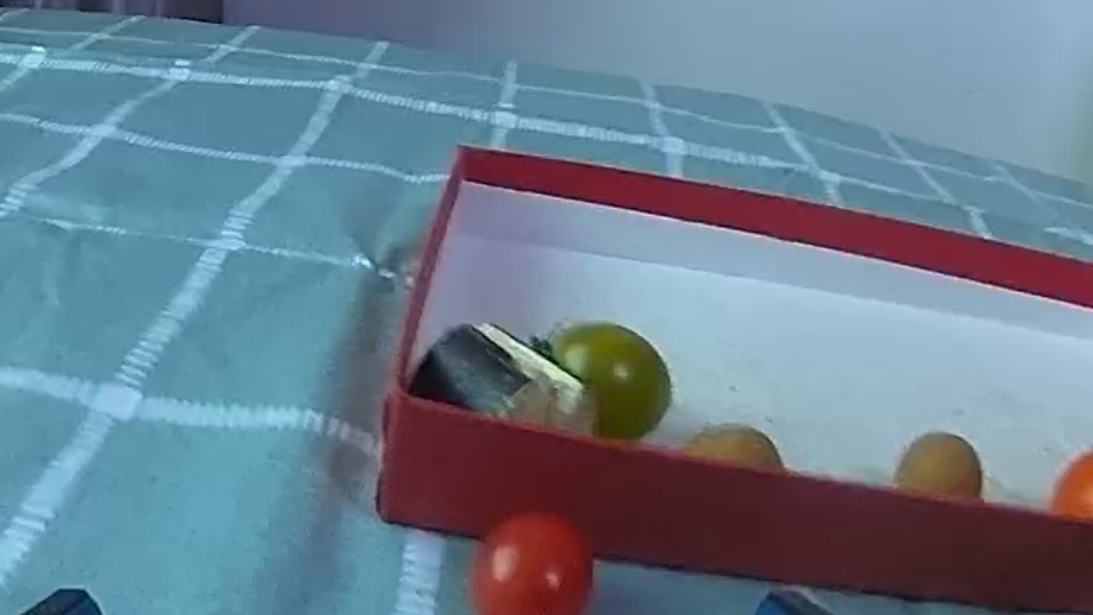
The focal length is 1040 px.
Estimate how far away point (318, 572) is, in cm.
22.0
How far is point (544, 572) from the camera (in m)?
0.204
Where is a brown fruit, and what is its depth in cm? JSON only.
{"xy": [936, 463], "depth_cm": 24.8}
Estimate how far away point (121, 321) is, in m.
0.304
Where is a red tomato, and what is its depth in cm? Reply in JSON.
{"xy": [533, 564], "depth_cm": 20.5}
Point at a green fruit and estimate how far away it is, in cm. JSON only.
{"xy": [611, 356], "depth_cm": 26.2}
